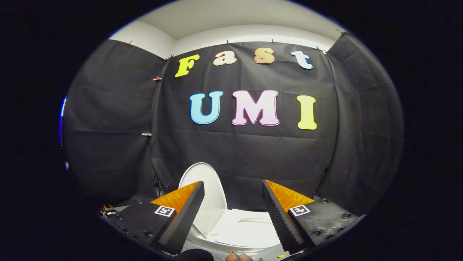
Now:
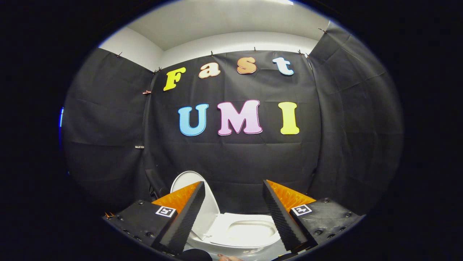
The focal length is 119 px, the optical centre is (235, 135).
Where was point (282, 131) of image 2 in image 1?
[299, 125]
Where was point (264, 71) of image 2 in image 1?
[283, 63]
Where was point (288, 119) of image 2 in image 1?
[306, 113]
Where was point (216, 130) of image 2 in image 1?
[230, 119]
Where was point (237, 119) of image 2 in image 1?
[253, 109]
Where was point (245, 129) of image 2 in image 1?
[261, 120]
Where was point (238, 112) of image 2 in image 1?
[255, 102]
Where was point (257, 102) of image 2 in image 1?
[275, 92]
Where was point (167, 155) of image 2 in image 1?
[175, 144]
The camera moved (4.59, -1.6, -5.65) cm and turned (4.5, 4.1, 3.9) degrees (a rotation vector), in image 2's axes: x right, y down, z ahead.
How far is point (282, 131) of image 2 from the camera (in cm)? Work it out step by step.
Same point in image 1: (299, 125)
Lens distortion: too large to triangulate
Depth ≈ 88.1 cm
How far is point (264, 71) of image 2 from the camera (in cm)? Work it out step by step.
Same point in image 1: (283, 63)
Lens distortion: too large to triangulate
Depth ≈ 100.6 cm
